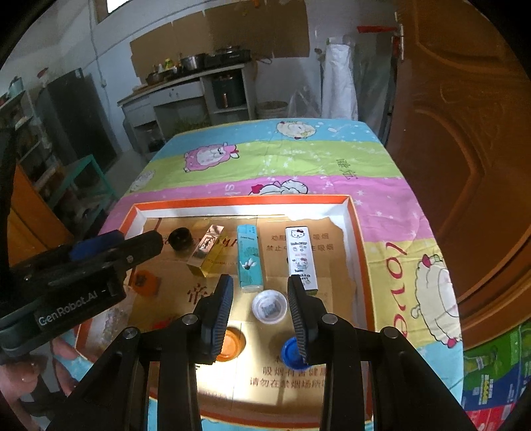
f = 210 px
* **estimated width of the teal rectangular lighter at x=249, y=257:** 2.3 cm
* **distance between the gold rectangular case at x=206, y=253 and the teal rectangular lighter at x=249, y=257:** 4.4 cm
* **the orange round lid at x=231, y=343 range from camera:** 15.4 cm
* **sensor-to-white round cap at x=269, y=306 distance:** 17.0 cm
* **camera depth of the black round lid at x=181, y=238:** 23.3 cm
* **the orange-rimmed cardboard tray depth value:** 18.4 cm
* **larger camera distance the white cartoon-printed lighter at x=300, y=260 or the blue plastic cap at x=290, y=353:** the white cartoon-printed lighter
